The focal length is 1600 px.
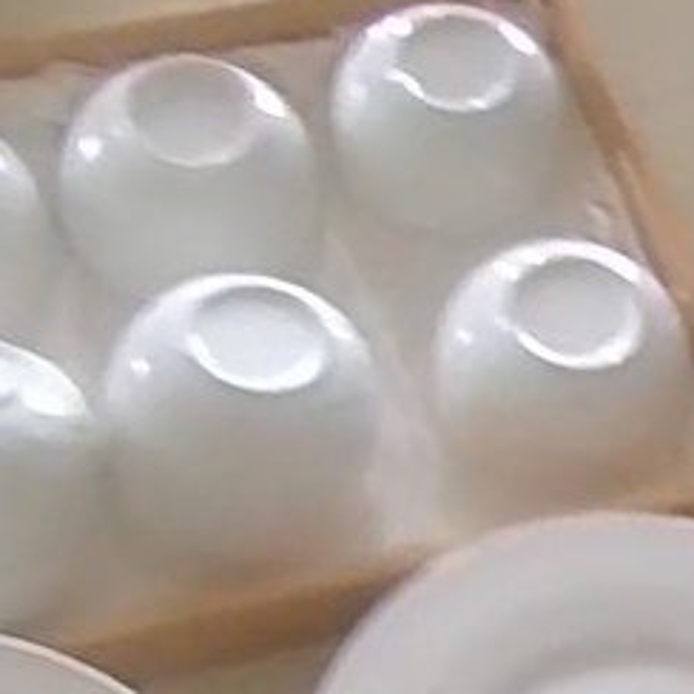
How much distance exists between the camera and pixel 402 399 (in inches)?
27.47

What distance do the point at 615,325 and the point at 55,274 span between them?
0.803ft

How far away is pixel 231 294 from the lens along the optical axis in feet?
1.975

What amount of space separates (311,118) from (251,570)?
23.6cm

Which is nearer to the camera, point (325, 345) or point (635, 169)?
point (325, 345)

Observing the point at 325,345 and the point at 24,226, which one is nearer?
the point at 325,345

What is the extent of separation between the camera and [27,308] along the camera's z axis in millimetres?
696

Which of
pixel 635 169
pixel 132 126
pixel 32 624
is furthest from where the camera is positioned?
pixel 635 169

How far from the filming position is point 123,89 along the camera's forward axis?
2.289 feet

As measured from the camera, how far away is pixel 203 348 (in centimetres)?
58.6

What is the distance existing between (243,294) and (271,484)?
7.3 centimetres

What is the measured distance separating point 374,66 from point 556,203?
10.4 cm

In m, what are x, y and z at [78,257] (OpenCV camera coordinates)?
(-0.118, -0.039, 0.699)

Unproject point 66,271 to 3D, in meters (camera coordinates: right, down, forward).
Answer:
(-0.123, -0.033, 0.704)

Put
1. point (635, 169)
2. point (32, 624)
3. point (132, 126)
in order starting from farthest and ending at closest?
point (635, 169) → point (132, 126) → point (32, 624)

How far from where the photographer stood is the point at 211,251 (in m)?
0.678

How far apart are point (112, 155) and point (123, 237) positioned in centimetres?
3.5

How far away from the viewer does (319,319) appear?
608 mm

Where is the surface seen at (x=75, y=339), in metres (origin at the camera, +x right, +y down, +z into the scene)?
(-0.117, -0.003, 0.687)

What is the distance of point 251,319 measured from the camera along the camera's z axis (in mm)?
595

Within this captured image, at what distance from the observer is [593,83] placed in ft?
2.480

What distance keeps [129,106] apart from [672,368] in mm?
256

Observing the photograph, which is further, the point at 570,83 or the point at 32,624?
the point at 570,83
